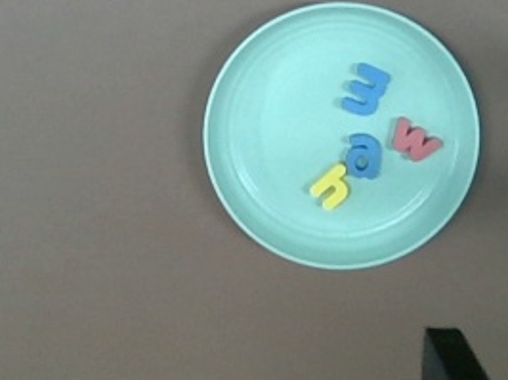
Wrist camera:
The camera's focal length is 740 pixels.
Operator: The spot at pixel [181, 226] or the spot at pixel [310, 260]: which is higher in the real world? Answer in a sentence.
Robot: It's the spot at pixel [310, 260].
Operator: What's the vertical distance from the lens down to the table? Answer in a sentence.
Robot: It's 0.553 m up.
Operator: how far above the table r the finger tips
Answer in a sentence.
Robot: I'd estimate 0.403 m.
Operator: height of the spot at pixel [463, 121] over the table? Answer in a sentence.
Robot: Its height is 0.020 m.
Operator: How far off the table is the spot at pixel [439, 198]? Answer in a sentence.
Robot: Its height is 0.017 m.
